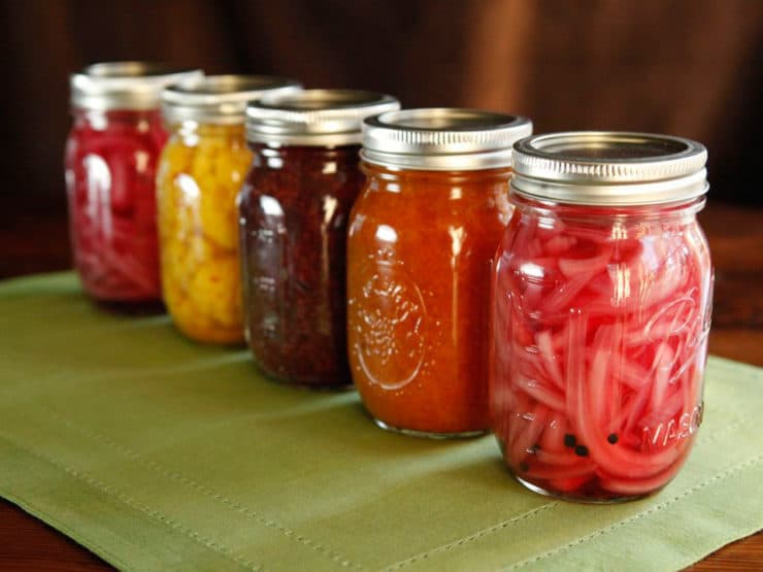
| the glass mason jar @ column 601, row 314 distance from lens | 24.7 inches |
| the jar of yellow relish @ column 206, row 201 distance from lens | 31.8 inches |
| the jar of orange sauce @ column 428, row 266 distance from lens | 27.0 inches |
